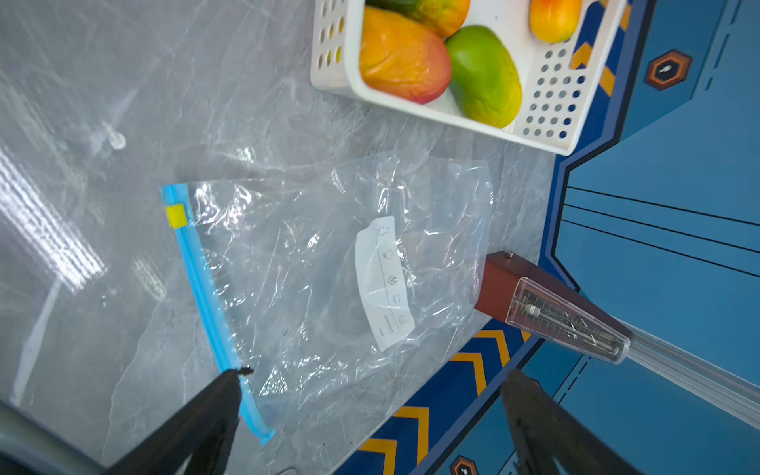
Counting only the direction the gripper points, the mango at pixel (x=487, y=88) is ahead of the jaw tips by 230 millimetres.
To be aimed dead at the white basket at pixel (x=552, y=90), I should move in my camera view up.
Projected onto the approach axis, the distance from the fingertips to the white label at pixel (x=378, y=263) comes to 190 millimetres.
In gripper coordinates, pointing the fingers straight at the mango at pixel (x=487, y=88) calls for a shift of 110 millimetres right and 89 millimetres up.
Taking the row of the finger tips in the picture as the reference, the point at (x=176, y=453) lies below it.
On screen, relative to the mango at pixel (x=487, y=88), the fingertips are lower.
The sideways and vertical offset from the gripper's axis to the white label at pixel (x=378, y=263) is 5 millimetres right and 74 millimetres down.
